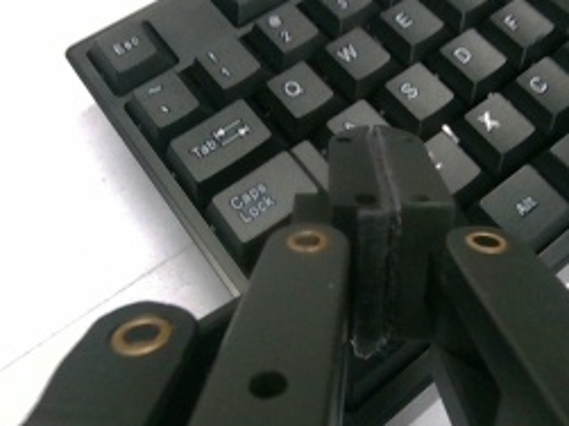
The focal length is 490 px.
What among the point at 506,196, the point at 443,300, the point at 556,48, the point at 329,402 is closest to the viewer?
the point at 329,402

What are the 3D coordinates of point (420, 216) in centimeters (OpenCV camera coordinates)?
(2.2, 0.1, 7.7)

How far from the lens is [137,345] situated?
0.063 m

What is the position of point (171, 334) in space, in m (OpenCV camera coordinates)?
(-0.014, 0.015, 0.064)

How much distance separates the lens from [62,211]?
140mm

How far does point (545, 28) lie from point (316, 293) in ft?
0.355

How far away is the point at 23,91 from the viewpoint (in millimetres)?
158

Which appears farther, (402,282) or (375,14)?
(375,14)

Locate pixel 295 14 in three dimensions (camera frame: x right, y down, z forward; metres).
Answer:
(0.003, -0.054, 0.135)

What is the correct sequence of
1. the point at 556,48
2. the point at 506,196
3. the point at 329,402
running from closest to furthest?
the point at 329,402, the point at 506,196, the point at 556,48

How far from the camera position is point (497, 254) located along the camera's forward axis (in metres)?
0.071

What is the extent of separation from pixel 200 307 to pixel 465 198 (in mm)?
69

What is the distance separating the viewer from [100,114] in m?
0.153

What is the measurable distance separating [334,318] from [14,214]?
113mm

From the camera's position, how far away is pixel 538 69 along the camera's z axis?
0.121m

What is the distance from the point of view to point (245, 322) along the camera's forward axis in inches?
2.39

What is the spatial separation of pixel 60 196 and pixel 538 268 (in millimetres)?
123

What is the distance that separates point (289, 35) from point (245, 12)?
1.6cm

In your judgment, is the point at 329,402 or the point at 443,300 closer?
the point at 329,402

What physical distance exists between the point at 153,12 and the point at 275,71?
41mm

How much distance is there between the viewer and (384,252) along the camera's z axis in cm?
7.9

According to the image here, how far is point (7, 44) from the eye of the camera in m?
0.167

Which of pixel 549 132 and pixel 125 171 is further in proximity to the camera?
pixel 125 171
